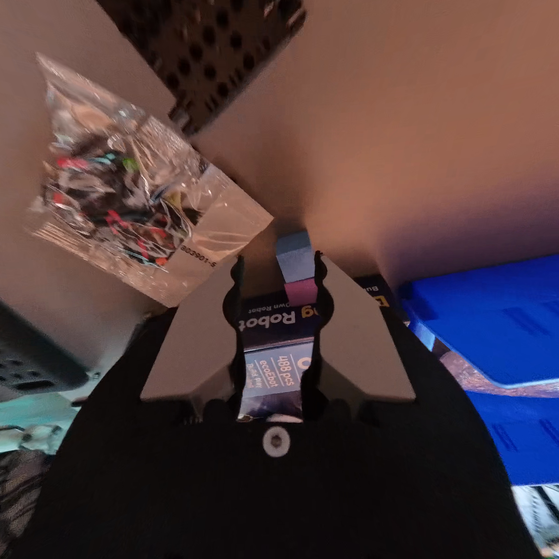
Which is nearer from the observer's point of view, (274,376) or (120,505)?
(120,505)

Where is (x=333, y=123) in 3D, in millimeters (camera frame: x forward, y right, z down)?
(137, 31, -91)

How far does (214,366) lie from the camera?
69mm

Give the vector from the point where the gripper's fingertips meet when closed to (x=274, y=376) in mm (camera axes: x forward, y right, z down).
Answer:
(38, -4, 94)

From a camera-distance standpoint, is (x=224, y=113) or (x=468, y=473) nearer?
(x=468, y=473)

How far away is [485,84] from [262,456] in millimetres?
198

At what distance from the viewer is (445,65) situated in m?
0.122

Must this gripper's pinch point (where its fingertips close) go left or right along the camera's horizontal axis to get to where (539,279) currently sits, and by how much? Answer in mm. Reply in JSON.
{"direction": "right", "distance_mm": 187}

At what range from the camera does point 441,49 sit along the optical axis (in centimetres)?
11.9

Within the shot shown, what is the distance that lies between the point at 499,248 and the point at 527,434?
0.219m

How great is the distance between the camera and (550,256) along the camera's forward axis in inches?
7.36

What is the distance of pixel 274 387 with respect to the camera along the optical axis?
19.9 cm

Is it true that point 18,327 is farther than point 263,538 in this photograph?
Yes

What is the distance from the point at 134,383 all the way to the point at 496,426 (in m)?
0.369

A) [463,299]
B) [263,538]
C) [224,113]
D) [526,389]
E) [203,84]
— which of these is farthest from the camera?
[526,389]

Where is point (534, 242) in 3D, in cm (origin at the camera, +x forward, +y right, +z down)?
(18.4, 20.0, -2.9)

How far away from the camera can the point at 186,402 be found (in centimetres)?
6.1

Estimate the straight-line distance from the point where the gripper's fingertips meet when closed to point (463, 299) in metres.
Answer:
0.138

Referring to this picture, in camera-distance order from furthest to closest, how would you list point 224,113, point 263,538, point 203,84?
point 224,113, point 203,84, point 263,538

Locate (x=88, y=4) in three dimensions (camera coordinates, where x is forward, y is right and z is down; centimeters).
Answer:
(10.9, -8.8, -12.7)

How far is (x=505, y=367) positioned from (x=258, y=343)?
14.1 cm

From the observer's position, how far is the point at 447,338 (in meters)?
0.146

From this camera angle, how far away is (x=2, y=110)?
132 mm

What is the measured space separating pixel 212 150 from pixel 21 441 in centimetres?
330.3

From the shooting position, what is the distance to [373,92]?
0.422ft

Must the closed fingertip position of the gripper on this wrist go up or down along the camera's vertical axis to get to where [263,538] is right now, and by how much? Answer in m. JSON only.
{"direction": "down", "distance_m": 0.057}

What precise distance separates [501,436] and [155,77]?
43.3cm
